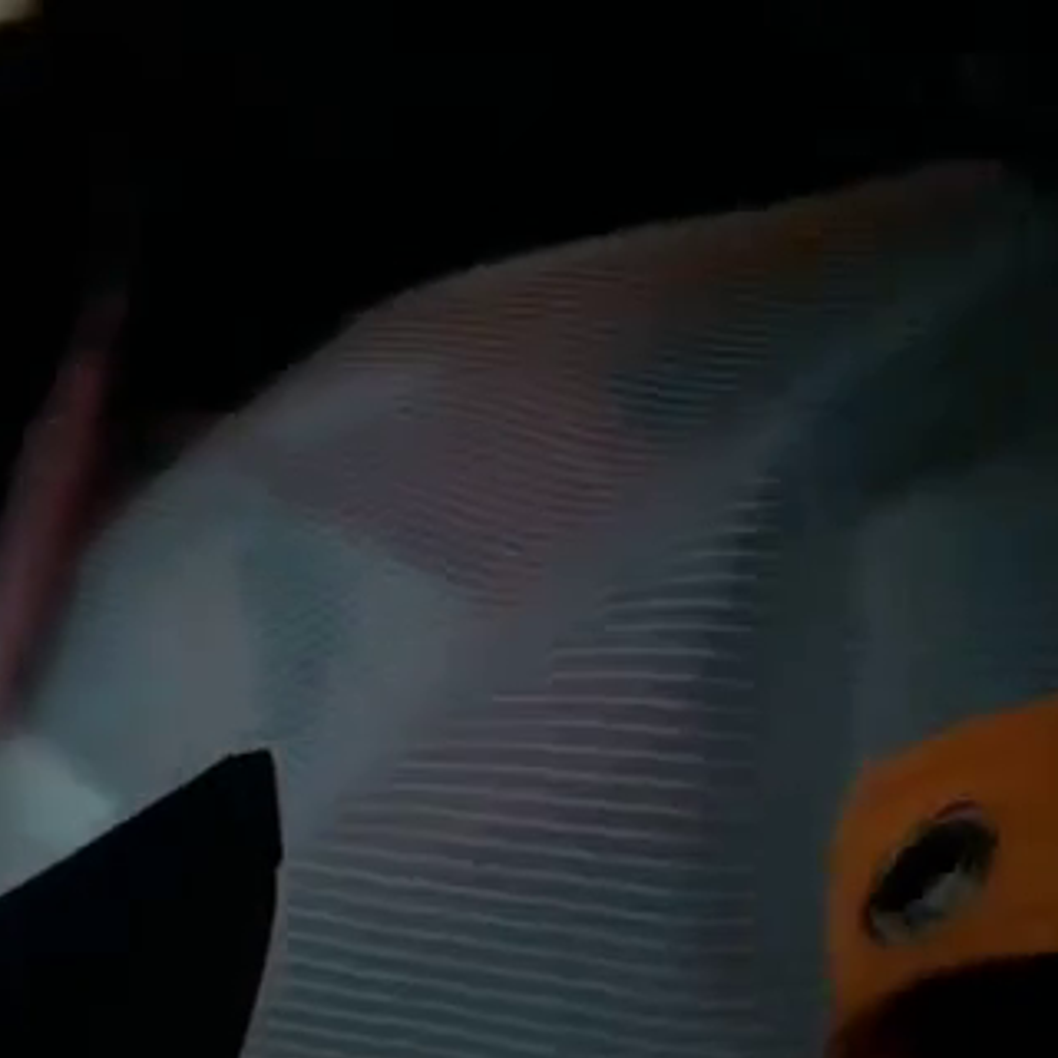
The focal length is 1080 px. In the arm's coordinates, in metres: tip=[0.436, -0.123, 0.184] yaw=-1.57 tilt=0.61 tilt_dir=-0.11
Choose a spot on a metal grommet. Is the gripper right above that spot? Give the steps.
Metal grommet: at (934, 874)
Spot straight below the gripper: (436, 836)
Gap right in the picture ≈ 0.026 m
Gap up in the picture ≈ -0.009 m
Picture right, in the arm's axes = (cos(yaw), sin(yaw)) = (cos(-1.57), sin(-1.57)) = (0.001, -1.000)
Picture up, in the arm's axes = (-sin(yaw), cos(yaw)) = (1.000, 0.001)
Move = gap right × picture right + gap up × picture up = 0.026 × (0.001, -1.000) + (-0.009) × (1.000, 0.001) = (-0.009, -0.026) m
Target = tip + move = (0.436, -0.123) + (-0.009, -0.026) = (0.427, -0.149) m
Distance to move = √((-0.009)² + (-0.026)²) = 0.028 m
Lined up (within 0.02 m)? 0.028 ≥ 0.02, so no
